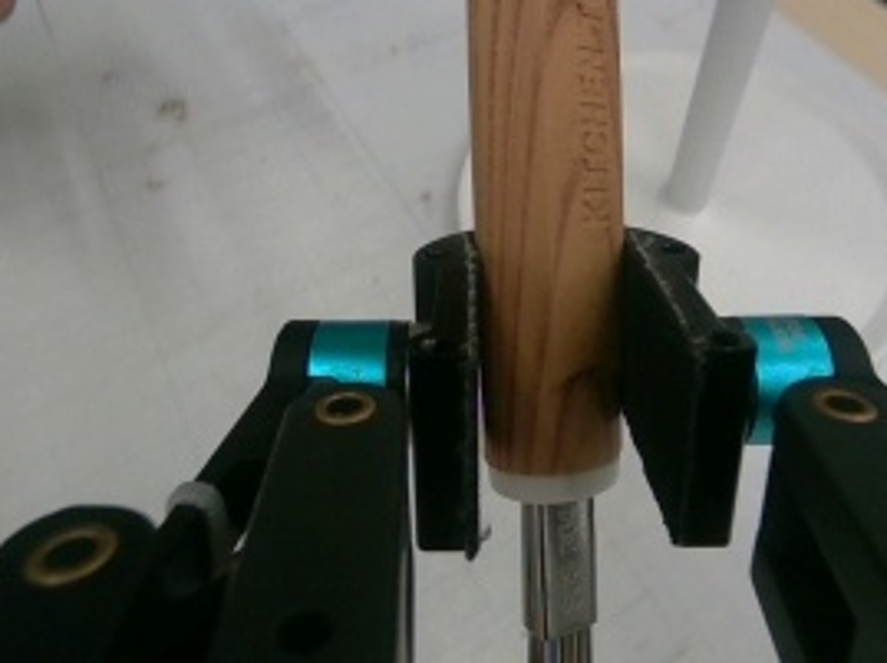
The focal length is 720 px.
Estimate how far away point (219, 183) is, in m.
0.35
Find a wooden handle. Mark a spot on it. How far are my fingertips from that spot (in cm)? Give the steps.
Where the fingertips would meet: at (530, 321), depth ≈ 11.2 cm
Wooden handle: at (545, 34), depth ≈ 9.8 cm
Ahead = object depth - fingertip depth = 9.8 - 11.2 = -1.4 cm
Right of the fingertips ≈ 0.1 cm
Down from the fingertips ≈ -4.0 cm
Straight-line distance = sqrt(ahead^2 + right^2 + down^2) = sqrt((-1.4)^2 + 0.1^2 + (-4.0)^2) = 4.2 cm
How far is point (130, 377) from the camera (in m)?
0.29
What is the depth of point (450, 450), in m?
0.08
